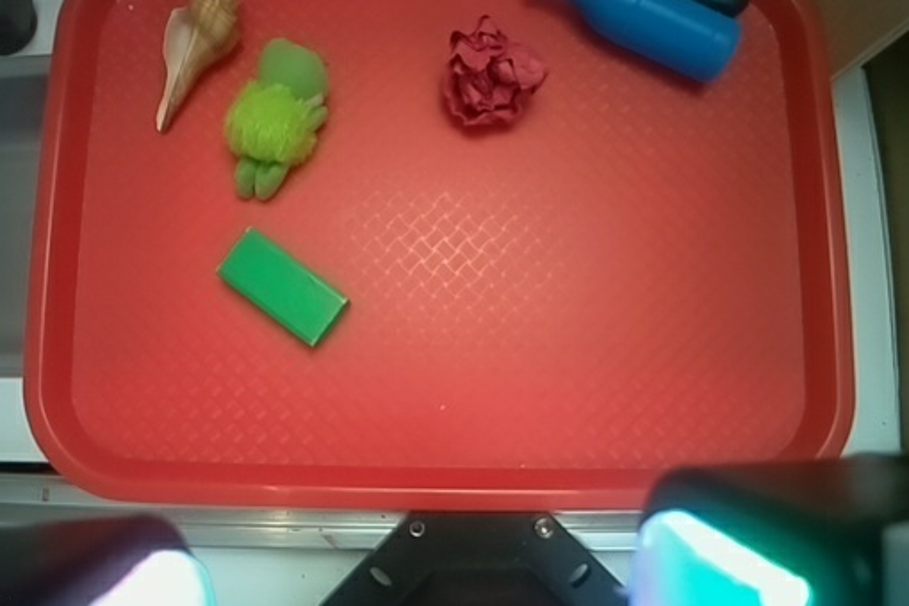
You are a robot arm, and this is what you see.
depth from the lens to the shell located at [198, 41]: 29.2 centimeters
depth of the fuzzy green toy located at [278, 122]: 28.3 centimeters
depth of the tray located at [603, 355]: 29.8 centimeters
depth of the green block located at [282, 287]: 29.2 centimeters
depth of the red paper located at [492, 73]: 29.0 centimeters
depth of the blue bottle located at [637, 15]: 29.1 centimeters
